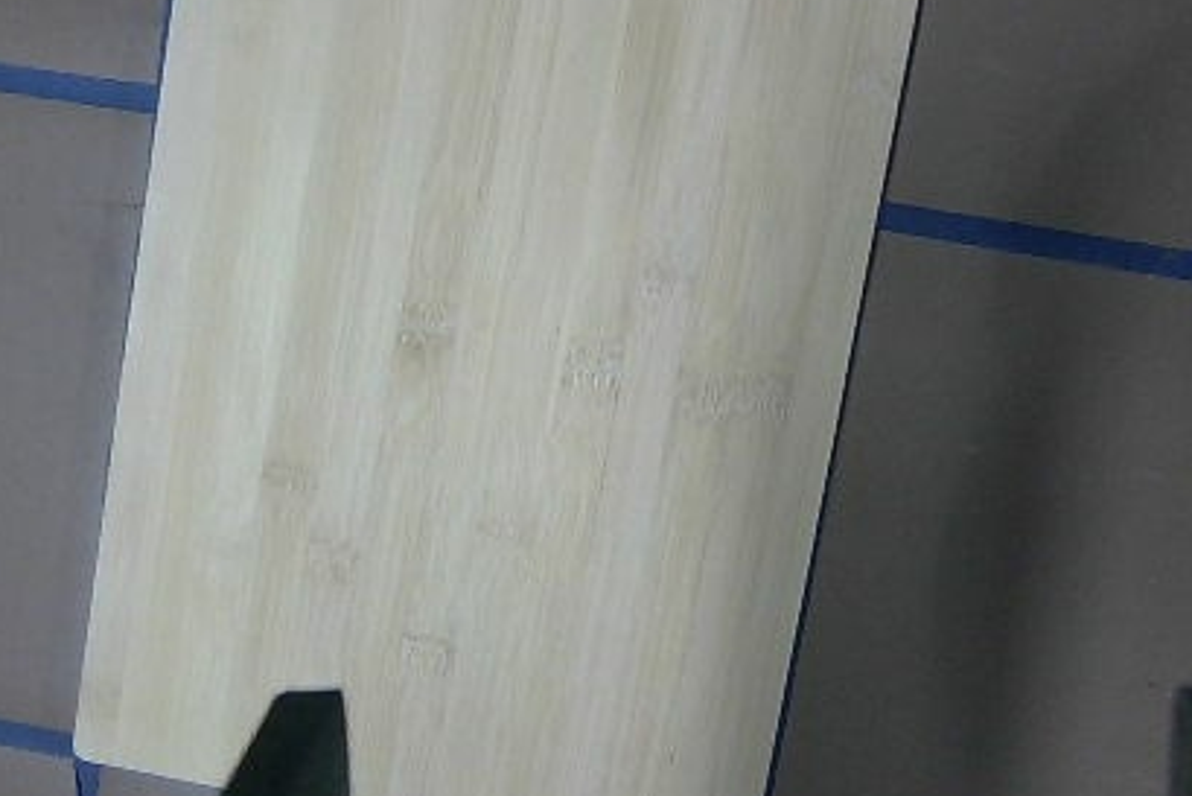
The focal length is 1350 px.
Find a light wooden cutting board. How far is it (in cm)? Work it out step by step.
Location: (514, 176)
Endpoints: (136, 287), (837, 407)
Size in pixels = sqrt((837 - 136)**2 + (407 - 287)**2) = 711 px
Real size ~ 24.3 cm
Distance = focal length * real size / size in pixels = 1350 * 24.3 / 711 = 46.1 cm
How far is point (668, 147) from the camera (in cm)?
45.1
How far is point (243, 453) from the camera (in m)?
0.467
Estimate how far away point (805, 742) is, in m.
0.477
